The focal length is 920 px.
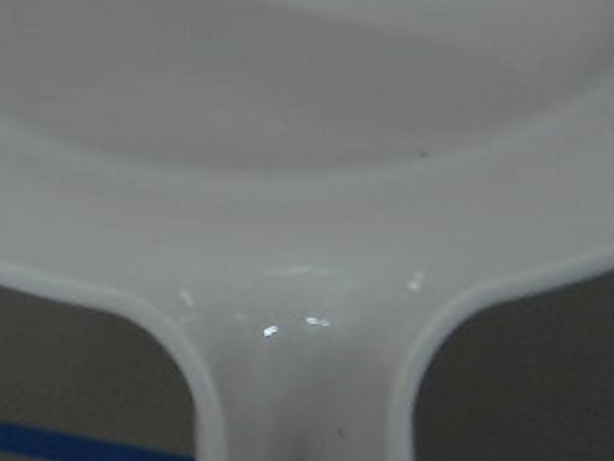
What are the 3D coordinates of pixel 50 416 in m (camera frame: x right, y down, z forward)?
(-0.092, 0.066, 0.333)

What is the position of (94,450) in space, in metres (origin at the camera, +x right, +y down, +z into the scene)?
(-0.076, 0.079, 0.336)

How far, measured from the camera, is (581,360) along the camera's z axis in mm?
366

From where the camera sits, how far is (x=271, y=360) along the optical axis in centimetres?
17.8

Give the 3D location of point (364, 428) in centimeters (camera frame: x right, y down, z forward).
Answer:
(1.0, 3.6, 17.5)

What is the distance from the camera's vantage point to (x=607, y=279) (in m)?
0.367

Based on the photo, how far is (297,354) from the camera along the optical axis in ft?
0.588

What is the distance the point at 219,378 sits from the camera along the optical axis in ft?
0.567

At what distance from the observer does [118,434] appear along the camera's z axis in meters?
0.337

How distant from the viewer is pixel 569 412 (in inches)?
14.37

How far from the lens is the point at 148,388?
339 mm

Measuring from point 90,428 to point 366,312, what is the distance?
0.185 m

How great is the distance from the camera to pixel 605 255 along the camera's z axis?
0.180m
